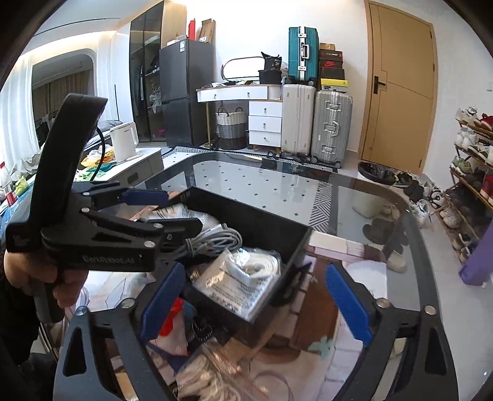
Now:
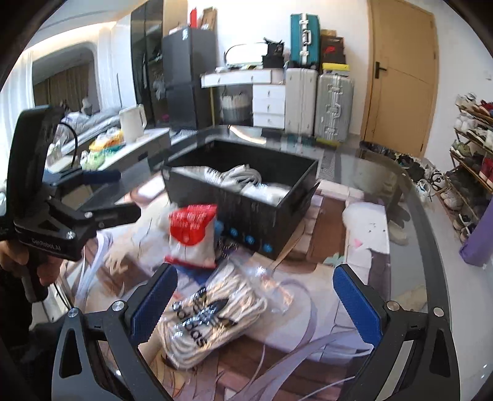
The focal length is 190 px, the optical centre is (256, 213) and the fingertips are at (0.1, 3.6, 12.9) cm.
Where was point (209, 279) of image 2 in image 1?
[181, 371]
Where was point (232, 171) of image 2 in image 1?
[208, 231]
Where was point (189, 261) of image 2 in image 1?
[159, 347]
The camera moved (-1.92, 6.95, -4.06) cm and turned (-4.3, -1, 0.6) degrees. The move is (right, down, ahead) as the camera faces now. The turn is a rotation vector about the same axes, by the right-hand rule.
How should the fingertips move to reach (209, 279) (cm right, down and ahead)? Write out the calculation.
Match in image 1: (181, 371)
Lens distortion: too large to triangulate
Estimated depth: about 16.5 cm
Right of the camera: about -4.3 cm
Down from the camera: about 6.1 cm
From the fingertips = (right, down, depth) - fingertips = (-4.3, 6.1, 16.5) - (0.1, 3.6, 12.9) = (-4.4, 2.5, 3.6) cm
Between the fingers? no
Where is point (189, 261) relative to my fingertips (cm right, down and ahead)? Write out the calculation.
Match in image 1: (159, 347)
Lens distortion: too large to triangulate
Estimated depth: about 18.0 cm
Right of the camera: about -6.8 cm
Down from the camera: about 4.9 cm
From the fingertips = (right, down, depth) - fingertips = (-6.8, 4.9, 18.0) - (0.1, 3.6, 12.9) = (-6.9, 1.3, 5.1) cm
Between the fingers? no
